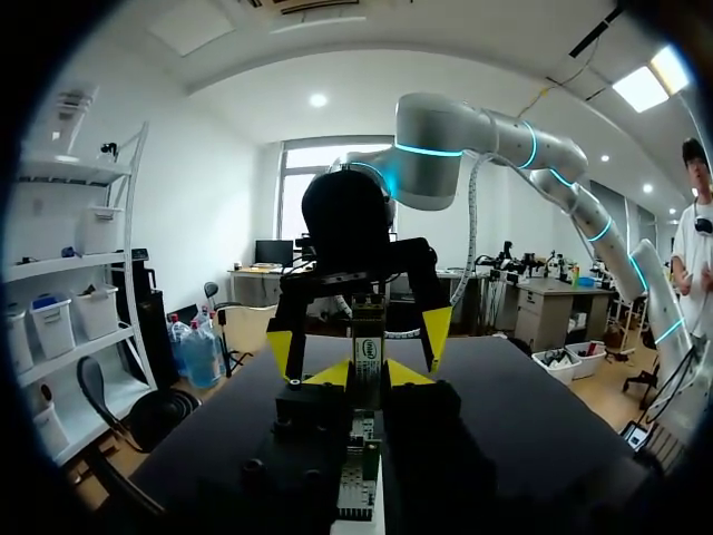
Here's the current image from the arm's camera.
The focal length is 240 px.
What distance is there between the point at (452, 357) and the point at (481, 215) (metres)?
=> Approx. 2.84 m.
How far is the point at (318, 108) from me, looking through this camera (metres)?
=> Approx. 2.13 m.
Who's farther from the camera here, the point at (452, 357) or the point at (481, 215)?
=> The point at (481, 215).
how far behind the point at (168, 243), depth-wise, is the point at (280, 261) (metres)?
=> Approx. 1.45 m.
Check whether the distance from the camera to the point at (300, 342) is below 0.3 m.
=> Yes.
